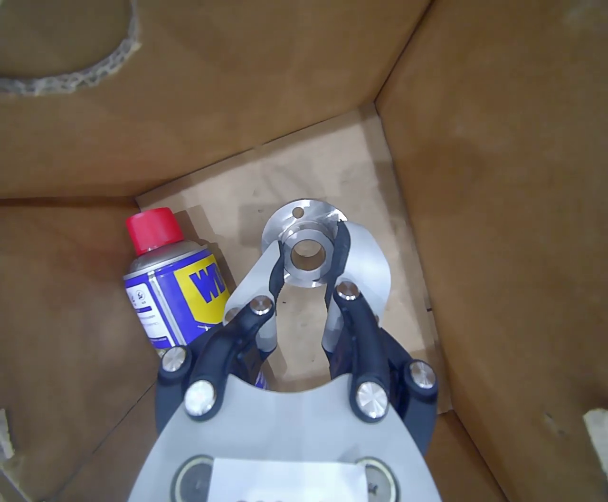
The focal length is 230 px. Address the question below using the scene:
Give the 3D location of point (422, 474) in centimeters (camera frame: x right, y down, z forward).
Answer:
(2.8, 5.0, 4.5)

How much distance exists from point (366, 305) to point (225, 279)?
149 millimetres

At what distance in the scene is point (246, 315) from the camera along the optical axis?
0.085m

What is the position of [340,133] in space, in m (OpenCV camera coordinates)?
(0.035, -0.085, 0.169)

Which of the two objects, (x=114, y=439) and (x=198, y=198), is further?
(x=198, y=198)

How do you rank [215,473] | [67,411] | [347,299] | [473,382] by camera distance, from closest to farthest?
1. [215,473]
2. [347,299]
3. [67,411]
4. [473,382]

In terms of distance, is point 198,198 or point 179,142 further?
point 198,198

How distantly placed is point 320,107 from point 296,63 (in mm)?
56

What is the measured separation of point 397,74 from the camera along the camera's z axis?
11.6 cm

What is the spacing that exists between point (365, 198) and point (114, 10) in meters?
0.164

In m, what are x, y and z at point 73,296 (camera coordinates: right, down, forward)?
(-0.131, 0.030, 0.130)

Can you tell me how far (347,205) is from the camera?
0.180 meters

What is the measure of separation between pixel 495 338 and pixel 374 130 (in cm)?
15.1

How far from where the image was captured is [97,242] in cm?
15.5

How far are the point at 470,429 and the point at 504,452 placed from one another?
0.189ft

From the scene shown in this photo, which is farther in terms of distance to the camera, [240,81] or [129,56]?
[240,81]

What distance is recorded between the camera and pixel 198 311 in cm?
15.2

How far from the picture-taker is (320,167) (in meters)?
0.176

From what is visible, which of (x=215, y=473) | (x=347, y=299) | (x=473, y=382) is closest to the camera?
(x=215, y=473)

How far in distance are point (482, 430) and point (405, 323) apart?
0.091 meters

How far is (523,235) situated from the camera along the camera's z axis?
0.240ft

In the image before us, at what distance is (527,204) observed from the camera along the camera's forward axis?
2.68 inches

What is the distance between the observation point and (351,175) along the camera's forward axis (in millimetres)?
175
